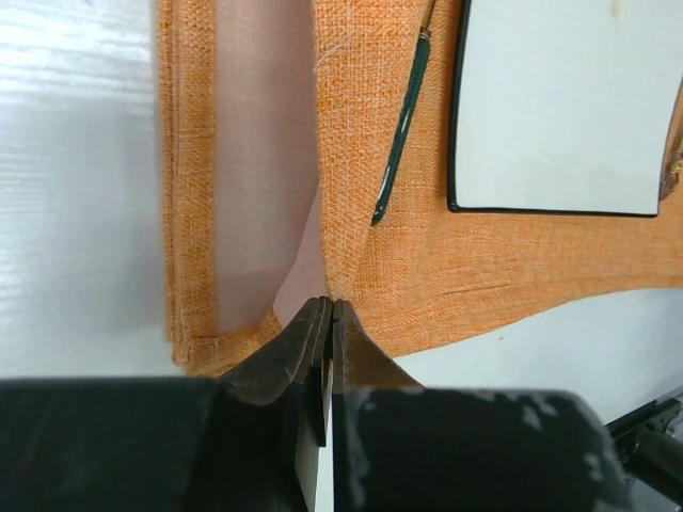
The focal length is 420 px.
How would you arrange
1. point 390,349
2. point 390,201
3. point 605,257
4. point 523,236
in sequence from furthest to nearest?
point 605,257 > point 523,236 > point 390,349 > point 390,201

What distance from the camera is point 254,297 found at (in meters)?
0.189

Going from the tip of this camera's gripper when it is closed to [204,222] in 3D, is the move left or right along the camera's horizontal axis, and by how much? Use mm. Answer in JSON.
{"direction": "left", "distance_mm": 52}

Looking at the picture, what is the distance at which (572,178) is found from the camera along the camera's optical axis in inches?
10.15

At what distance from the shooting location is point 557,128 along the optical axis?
0.238 meters

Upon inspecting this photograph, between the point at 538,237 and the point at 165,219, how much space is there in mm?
222

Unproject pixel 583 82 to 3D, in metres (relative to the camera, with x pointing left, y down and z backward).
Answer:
(-0.138, -0.103, -0.240)

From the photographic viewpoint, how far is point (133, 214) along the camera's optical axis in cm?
15.5

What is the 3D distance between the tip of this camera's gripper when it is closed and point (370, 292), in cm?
5.8

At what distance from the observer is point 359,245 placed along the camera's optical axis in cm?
17.5

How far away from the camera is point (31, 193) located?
0.453ft

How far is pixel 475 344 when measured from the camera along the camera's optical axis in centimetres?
27.9

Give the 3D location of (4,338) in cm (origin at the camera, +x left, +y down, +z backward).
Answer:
(12.0, 2.8, -14.5)

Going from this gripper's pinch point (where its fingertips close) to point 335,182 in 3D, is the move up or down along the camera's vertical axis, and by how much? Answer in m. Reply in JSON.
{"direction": "up", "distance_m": 0.046}

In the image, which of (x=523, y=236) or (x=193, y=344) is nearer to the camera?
(x=193, y=344)

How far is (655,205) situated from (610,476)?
37.6 centimetres

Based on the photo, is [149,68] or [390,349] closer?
[149,68]

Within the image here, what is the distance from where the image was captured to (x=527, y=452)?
0.030 meters

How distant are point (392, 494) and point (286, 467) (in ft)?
0.122

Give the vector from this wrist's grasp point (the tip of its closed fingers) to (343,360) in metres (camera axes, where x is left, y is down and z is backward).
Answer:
(-0.004, 0.005, 0.061)

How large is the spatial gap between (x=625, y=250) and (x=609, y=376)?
0.146 meters

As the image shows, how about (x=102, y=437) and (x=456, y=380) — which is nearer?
(x=102, y=437)

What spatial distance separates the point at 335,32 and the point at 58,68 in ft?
0.304

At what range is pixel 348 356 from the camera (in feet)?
0.295

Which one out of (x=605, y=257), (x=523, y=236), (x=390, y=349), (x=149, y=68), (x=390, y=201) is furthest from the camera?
(x=605, y=257)

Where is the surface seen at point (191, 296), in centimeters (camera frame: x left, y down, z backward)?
(6.4, 1.5, -17.2)
